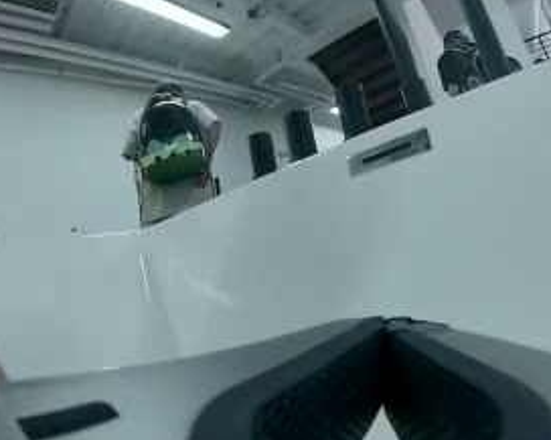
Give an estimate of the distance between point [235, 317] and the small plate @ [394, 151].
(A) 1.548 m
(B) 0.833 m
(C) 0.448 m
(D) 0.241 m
C
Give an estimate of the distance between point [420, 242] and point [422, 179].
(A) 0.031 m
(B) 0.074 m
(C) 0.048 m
B
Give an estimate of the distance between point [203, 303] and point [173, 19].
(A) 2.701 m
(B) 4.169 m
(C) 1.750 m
A
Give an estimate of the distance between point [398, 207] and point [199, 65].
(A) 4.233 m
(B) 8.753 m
A
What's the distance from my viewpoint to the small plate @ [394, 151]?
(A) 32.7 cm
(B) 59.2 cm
A
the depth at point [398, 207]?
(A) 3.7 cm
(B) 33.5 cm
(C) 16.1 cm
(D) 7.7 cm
B
